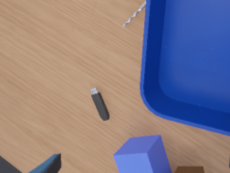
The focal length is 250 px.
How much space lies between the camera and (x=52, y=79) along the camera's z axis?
33.8cm

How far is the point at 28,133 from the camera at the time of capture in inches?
15.58

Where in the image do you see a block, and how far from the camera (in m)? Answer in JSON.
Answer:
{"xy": [144, 168], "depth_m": 0.252}

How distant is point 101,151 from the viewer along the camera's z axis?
33.3 cm

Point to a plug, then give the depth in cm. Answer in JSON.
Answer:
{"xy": [99, 104], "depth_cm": 30.1}

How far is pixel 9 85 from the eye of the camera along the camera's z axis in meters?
0.385

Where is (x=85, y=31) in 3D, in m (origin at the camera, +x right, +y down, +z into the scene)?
(-0.032, -0.063, 0.290)

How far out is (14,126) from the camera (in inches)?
16.06

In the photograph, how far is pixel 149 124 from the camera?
283 mm

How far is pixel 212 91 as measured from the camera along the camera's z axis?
230 mm

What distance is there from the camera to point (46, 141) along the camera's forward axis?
15.04 inches
